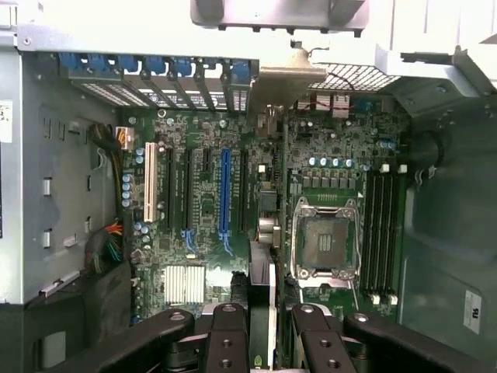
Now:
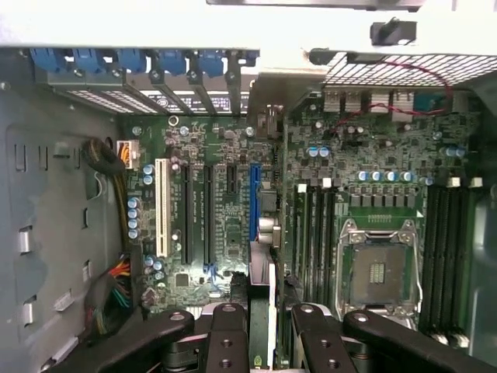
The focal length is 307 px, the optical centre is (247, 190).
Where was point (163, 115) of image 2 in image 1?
[153, 108]
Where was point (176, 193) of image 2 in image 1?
[162, 171]
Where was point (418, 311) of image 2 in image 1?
[358, 274]
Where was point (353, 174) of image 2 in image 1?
[306, 160]
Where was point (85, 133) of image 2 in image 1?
[92, 118]
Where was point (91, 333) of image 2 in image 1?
[89, 272]
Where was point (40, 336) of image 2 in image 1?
[53, 260]
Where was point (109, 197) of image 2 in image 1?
[108, 172]
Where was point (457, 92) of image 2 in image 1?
[384, 96]
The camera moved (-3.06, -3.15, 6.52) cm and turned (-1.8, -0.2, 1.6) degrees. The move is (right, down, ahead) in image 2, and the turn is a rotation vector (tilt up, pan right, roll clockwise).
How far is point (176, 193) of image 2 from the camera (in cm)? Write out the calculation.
In image 1: (162, 171)
Lens distortion: small
Corrected for the turn = (162, 171) rotated by (1.8, 0.2, -1.6) degrees = (162, 164)
Parallax in y = 164 - 193 = -29 px
Pixels from centre = 164 - 190 = -26 px
Depth = (focal length * move down - pixels from centre * move ahead) / parallax = (307 * (-3.15) - (-26) * 6.52) / (-29) = (-967.05 - (-169.52)) / (-29) = -797.53 / (-29) = 27.5 cm
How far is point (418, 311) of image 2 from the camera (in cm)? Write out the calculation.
In image 1: (358, 274)
Lens distortion: small
Corrected for the turn = (358, 274) rotated by (1.8, 0.2, -1.6) degrees = (360, 261)
Parallax in x = 360 - 418 = -58 px
Pixels from centre = 360 - 247 = 113 px
Depth = (focal length * move right - pixels from centre * move ahead) / parallax = (307 * (-3.06) - 113 * 6.52) / (-58) = (-939.42 - 736.76) / (-58) = -1676.18 / (-58) = 28.9 cm
